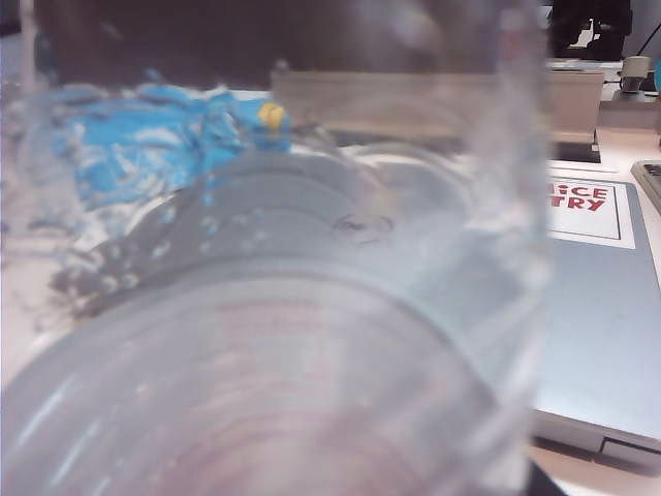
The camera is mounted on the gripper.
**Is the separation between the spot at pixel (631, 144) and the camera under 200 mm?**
Nope.

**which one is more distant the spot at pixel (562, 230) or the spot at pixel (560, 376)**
The spot at pixel (562, 230).

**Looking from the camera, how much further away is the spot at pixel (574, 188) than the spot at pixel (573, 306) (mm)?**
~105 mm.

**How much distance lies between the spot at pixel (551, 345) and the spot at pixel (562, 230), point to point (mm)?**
~102 mm.

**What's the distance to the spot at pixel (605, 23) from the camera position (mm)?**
~1254 mm.

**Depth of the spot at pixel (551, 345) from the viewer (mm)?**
~200 mm.

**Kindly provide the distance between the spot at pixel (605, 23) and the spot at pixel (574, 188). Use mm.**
~1216 mm.

